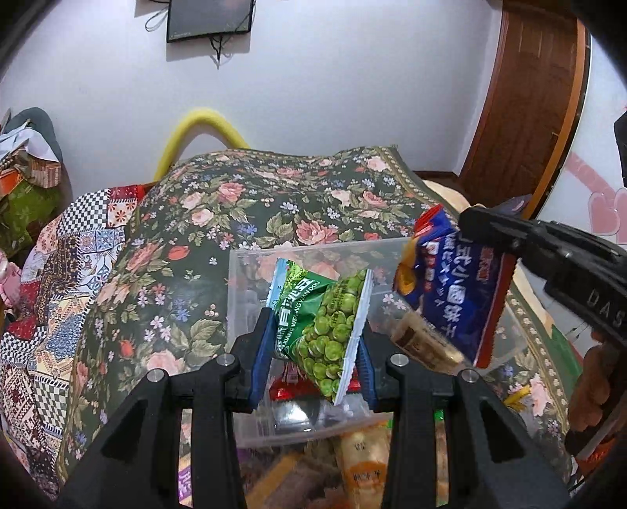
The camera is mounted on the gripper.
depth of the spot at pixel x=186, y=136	98 centimetres.
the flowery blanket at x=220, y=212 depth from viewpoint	31 centimetres.
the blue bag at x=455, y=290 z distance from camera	13 centimetres.
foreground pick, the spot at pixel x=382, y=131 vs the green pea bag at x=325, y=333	The green pea bag at x=325, y=333.
